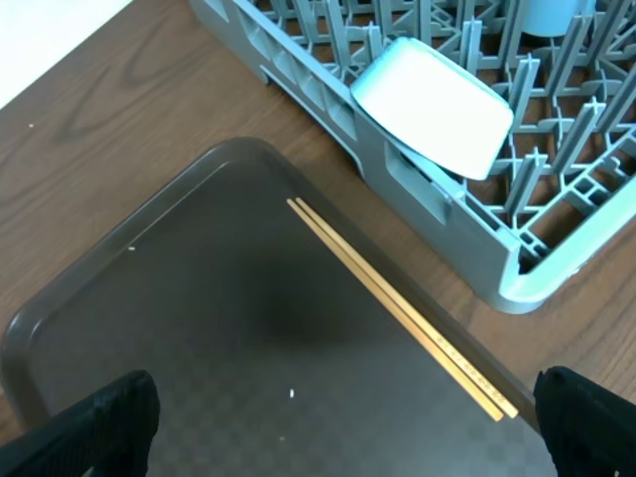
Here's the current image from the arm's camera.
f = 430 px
Camera-to-point at 359,386 range? (in millimeters) Leave out the unit.
315

From where this photo was taken, how far away is the point at 472,127? (in millimeters) Leave out the unit.
261

Roughly how far is the point at 610,229 from the point at 164,35 in the actual scene? (in millimeters) Leave out the unit.
495

